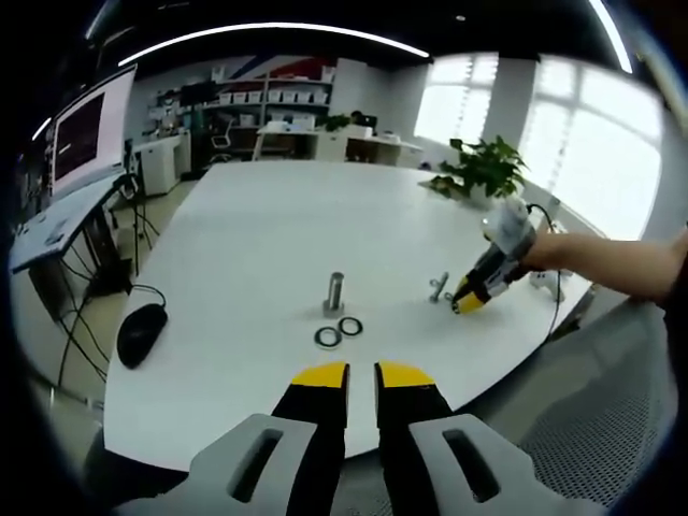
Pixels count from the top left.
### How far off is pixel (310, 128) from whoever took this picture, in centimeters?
I'd estimate 293.7 centimeters.

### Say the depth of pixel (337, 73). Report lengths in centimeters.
That's 402.6 centimeters.

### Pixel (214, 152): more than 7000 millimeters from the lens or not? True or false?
False.

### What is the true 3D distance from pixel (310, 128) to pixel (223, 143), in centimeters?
It comes to 240.5 centimeters.

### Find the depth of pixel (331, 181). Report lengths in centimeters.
Somewhere near 83.8 centimeters.

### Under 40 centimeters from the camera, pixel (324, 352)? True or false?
True.

